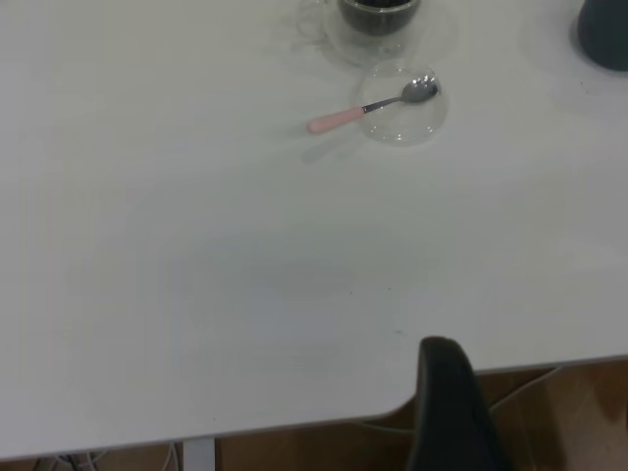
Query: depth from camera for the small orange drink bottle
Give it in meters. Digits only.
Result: not in frame
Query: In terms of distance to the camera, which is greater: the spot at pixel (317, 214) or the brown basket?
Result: brown basket not found
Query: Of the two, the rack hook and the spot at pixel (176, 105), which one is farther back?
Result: not in this picture
